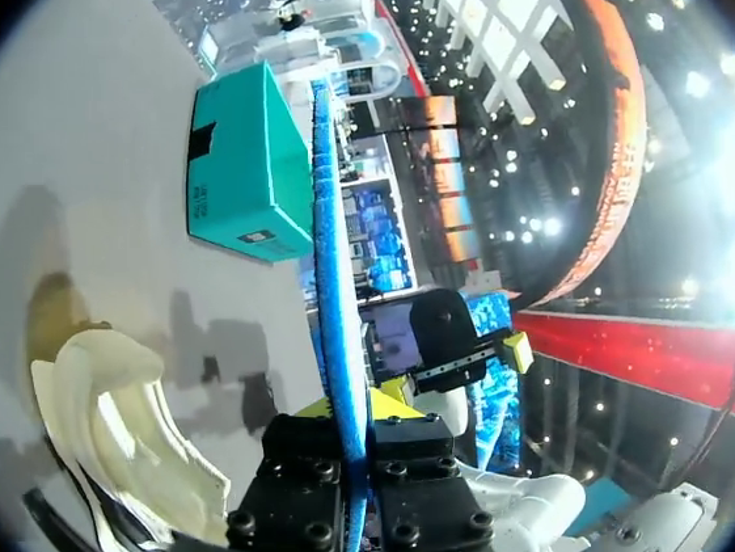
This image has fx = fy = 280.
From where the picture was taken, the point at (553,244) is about 13.6 ft away.
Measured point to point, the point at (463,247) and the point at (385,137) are 10.2 ft apart.
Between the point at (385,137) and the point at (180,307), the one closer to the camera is the point at (180,307).
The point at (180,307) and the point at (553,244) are 17.4 ft apart.
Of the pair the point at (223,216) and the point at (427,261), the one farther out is the point at (427,261).
